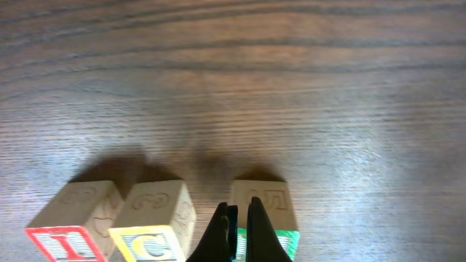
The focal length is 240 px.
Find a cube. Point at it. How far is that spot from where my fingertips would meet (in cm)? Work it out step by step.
Where the fingertips would meet: at (230, 215), depth ≈ 9.5 cm
Cube: at (153, 228), depth ≈ 10.5 cm
Forward = object depth - fingertip depth = 10.5 - 9.5 = 1.0 cm
Right of the fingertips ≈ -3.5 cm
Down from the fingertips ≈ 0.9 cm
Distance = √(forward² + right² + down²) = √(1.0² + (-3.5)² + 0.9²) = 3.7 cm
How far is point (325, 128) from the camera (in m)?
0.11
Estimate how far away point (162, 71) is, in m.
0.10
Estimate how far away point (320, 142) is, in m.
0.11
